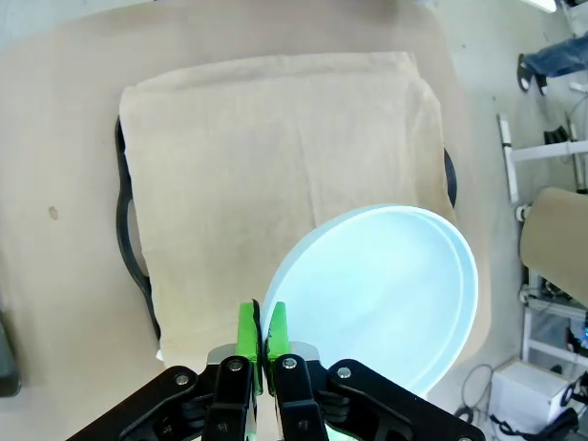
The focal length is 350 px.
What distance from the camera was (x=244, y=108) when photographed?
37.4 cm

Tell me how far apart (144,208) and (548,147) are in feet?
6.182

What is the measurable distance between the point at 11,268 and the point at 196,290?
0.231 m

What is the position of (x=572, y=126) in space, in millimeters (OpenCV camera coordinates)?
(2071, -710, 1916)

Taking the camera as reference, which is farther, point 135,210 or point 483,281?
point 483,281

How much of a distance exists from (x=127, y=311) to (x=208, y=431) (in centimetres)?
32.5

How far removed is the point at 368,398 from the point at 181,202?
312 millimetres

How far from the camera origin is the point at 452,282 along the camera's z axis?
170mm

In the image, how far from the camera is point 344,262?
16.1 centimetres

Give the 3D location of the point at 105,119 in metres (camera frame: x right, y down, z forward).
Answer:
(-0.211, -0.115, 0.340)

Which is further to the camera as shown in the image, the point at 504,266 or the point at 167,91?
the point at 504,266

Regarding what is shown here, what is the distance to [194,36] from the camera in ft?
1.202

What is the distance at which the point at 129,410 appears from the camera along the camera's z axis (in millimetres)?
82

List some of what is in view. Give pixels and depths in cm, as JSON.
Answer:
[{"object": "bowl", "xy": [381, 292], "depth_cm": 17.0}, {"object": "mat", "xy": [277, 163], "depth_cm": 39.2}]

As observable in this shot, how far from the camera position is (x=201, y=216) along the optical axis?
1.203ft

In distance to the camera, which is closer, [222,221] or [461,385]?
[222,221]

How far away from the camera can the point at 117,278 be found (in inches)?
13.71

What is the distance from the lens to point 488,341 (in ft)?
5.453
